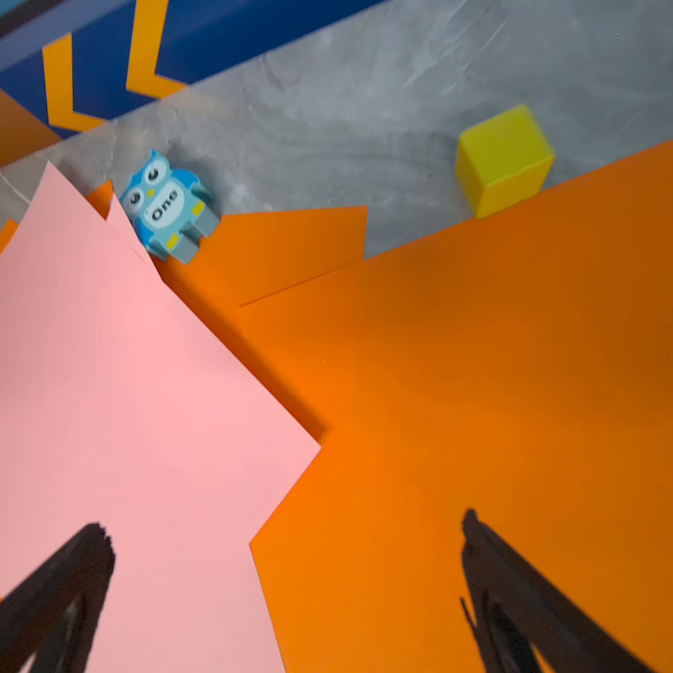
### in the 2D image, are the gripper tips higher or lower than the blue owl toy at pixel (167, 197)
Lower.

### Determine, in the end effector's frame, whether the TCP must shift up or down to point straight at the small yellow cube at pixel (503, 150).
Up.

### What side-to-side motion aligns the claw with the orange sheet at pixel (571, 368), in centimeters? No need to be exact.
Right 13 cm.

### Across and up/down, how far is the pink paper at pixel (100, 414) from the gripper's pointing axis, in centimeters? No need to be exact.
Left 12 cm, down 7 cm.

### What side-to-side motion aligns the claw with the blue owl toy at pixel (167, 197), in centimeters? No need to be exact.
Left 8 cm.

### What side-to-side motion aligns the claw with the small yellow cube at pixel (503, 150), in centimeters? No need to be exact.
Right 10 cm.

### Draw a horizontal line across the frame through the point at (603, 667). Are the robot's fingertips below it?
No.

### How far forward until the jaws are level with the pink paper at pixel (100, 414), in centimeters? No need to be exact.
14 cm.

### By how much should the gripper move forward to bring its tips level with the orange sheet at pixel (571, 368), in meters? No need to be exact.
0.08 m.

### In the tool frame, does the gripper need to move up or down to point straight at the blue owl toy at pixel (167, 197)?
Up.

